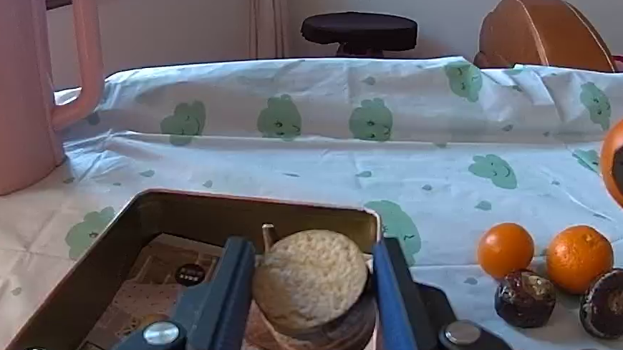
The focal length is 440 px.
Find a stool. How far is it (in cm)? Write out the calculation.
Pixel: (359, 30)
Opposite edges: (300, 32), (416, 36)
Span in the image = √((416 − 300)² + (36 − 32)²) = 116 px
Actual span ≈ 57.1 cm
Distance from the camera = focal length × actual span ÷ span in the image = 440 × 57.1 ÷ 116 = 216.6 cm
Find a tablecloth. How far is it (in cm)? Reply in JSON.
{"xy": [290, 116], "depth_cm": 43.9}
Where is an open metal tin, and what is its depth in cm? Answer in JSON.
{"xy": [254, 209], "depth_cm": 25.2}
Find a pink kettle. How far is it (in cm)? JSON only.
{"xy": [0, 73], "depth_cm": 30.5}
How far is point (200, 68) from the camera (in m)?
0.469
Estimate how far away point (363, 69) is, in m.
0.470
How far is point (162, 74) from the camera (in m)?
0.457
